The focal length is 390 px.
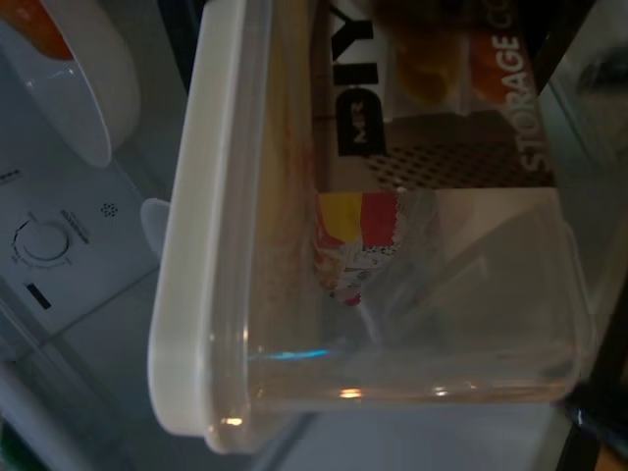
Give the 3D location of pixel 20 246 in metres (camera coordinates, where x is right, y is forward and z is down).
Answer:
(-0.293, 0.383, 0.005)

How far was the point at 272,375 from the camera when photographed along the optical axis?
0.061m

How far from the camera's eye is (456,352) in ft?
0.217

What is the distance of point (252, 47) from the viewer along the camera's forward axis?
66 mm

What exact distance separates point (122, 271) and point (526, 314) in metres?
0.440

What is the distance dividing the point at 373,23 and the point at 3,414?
21.7 cm

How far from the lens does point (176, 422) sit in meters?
0.050

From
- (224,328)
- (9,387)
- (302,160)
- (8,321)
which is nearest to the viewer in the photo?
(224,328)

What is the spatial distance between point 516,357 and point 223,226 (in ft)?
0.175

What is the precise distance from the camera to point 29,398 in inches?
7.16

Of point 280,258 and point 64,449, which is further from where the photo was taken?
point 64,449

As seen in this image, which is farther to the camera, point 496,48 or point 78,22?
point 78,22

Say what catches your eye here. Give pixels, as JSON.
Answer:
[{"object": "container", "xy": [392, 227]}]

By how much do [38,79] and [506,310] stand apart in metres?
0.390

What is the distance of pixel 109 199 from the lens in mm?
426

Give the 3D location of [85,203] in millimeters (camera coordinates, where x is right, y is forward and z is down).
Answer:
(-246, 415, -41)

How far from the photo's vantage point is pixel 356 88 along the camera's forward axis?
0.069 m

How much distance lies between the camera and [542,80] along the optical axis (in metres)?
0.075
